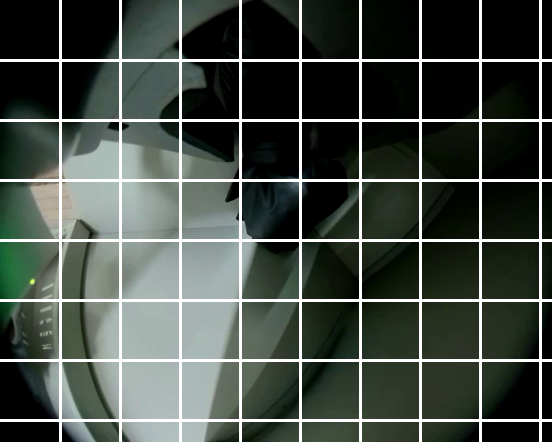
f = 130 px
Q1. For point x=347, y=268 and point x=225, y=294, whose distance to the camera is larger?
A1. point x=347, y=268

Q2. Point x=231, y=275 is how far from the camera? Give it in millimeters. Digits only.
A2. 134

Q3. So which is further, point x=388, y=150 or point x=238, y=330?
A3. point x=388, y=150

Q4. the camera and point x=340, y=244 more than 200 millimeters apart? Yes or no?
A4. yes

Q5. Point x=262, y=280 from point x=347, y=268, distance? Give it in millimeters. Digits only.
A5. 230

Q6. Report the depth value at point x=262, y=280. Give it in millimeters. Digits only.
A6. 149

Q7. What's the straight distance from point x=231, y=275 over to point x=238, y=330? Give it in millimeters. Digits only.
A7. 56

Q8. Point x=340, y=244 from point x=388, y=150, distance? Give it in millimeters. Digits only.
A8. 243

